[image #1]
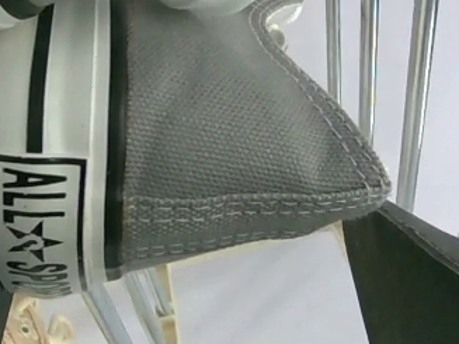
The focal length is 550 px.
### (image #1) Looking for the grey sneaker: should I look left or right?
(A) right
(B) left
B

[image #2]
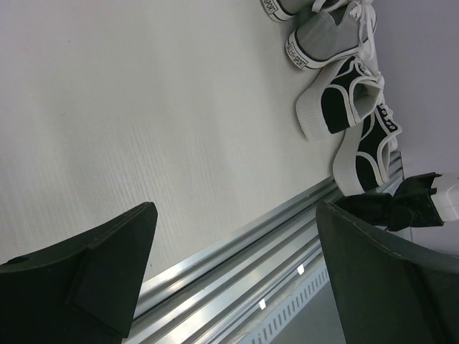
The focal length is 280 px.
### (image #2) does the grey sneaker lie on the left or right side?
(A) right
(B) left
A

